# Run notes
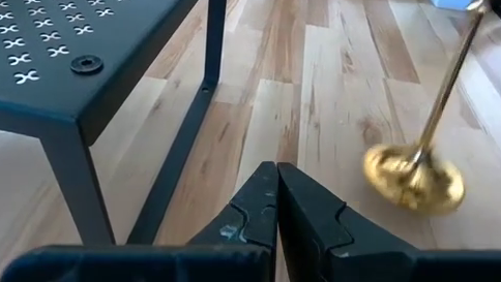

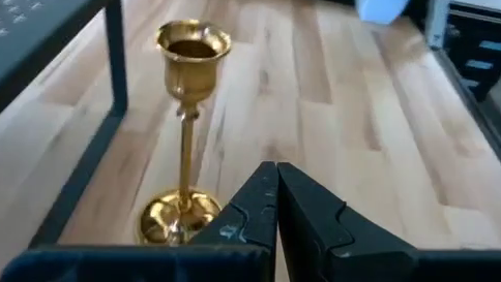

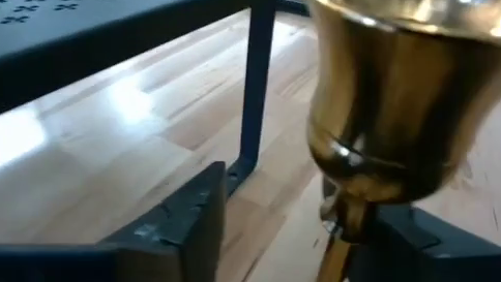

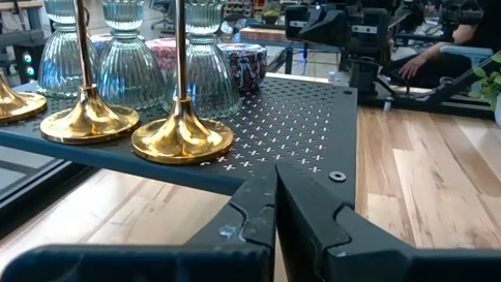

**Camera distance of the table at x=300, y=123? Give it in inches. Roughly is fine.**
Approximately 10 inches

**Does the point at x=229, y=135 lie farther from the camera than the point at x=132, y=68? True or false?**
False

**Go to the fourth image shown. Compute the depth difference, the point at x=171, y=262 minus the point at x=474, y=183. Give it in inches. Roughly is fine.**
Approximately -16 inches

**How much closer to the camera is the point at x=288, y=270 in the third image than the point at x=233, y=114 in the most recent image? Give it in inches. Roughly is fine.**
3 inches

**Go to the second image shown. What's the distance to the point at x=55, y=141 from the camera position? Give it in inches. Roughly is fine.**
Approximately 11 inches

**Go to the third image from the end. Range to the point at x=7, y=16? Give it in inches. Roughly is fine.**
Approximately 7 inches

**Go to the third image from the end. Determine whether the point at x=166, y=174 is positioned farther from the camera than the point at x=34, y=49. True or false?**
True

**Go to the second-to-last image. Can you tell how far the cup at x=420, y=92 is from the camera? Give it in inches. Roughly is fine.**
Approximately 2 inches

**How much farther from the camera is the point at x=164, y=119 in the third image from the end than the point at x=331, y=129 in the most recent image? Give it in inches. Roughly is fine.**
3 inches

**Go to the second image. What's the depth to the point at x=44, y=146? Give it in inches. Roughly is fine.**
Approximately 11 inches

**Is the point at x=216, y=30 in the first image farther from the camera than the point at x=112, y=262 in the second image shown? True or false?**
True

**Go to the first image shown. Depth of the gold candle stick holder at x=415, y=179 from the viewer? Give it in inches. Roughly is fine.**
Approximately 9 inches

